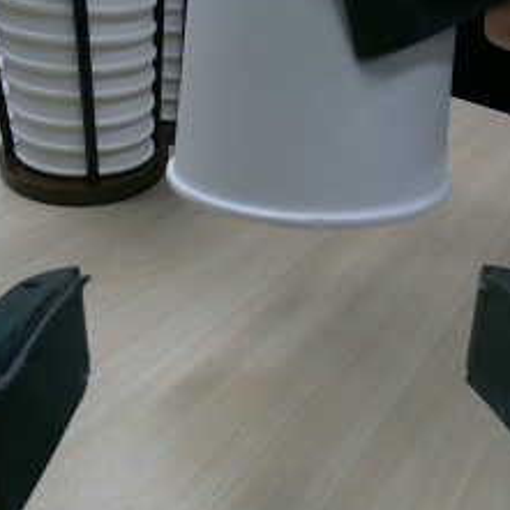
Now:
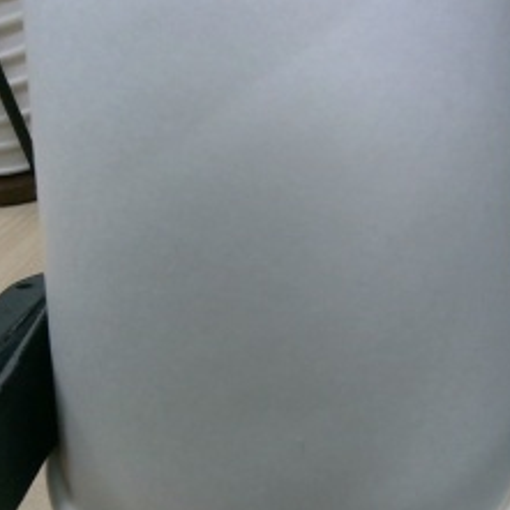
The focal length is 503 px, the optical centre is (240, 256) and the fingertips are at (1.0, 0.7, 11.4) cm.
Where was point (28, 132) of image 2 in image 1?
[97, 142]
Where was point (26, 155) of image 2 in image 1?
[87, 162]
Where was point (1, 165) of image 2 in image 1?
[60, 165]
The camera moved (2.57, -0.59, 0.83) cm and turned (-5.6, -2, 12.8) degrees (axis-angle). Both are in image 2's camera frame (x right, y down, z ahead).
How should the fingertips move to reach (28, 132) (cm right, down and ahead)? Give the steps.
Match in image 1: (97, 142)
Lens distortion: small
Without the rotation = (97, 142) rotated by (5.6, 2, -12.8) degrees = (85, 124)
Disparity in x = 85 - 28 = 57 px
Pixels from centre = 85 - 240 = -155 px
Depth = (focal length * move right - pixels from centre * move ahead) / disparity = (503 * 2.57 - (-155) * 0.83) / 57 = (1292.71 - (-128.65)) / 57 = 1421.36 / 57 = 24.9 cm
Right of the camera = (x - centre x) * depth / focal length = (28 - 240) * 24.9 / 503 = -10.5 cm
Down from the camera = (y - centre y) * depth / focal length = (132 - 256) * 24.9 / 503 = -6.1 cm
Offset = (right, down, depth) - fingertips = (-10.5, -6.1, 24.9) - (1.0, 0.7, 11.4) = (-11.5, -6.8, 13.5) cm
Is that point where the fingertips would close? no
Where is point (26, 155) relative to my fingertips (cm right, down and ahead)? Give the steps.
Match in image 1: (87, 162)
Lens distortion: small
Without the rotation = (87, 162) rotated by (5.6, 2, -12.8) degrees = (80, 147)
Disparity in x = 80 - 26 = 54 px
Pixels from centre = 80 - 240 = -160 px
Depth = (focal length * move right - pixels from centre * move ahead) / disparity = (503 * 2.57 - (-160) * 0.83) / 54 = (1292.71 - (-132.8)) / 54 = 1425.51 / 54 = 26.4 cm
Right of the camera = (x - centre x) * depth / focal length = (26 - 240) * 26.4 / 503 = -11.2 cm
Down from the camera = (y - centre y) * depth / focal length = (155 - 256) * 26.4 / 503 = -5.3 cm
Offset = (right, down, depth) - fingertips = (-11.2, -5.3, 26.4) - (1.0, 0.7, 11.4) = (-12.2, -6.0, 15.0) cm
Is that point where the fingertips would close? no
